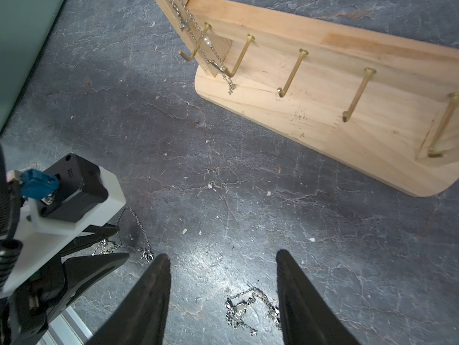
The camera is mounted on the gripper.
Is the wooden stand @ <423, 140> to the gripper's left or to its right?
I'm going with right.

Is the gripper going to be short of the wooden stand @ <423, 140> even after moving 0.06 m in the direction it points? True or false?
True.

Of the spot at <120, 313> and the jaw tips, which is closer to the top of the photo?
The jaw tips are closer to the top edge than the spot at <120, 313>.

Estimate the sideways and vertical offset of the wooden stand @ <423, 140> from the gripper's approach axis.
It's 0.164 m to the right and 0.021 m up.

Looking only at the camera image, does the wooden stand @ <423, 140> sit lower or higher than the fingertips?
The wooden stand @ <423, 140> is higher in the camera image.

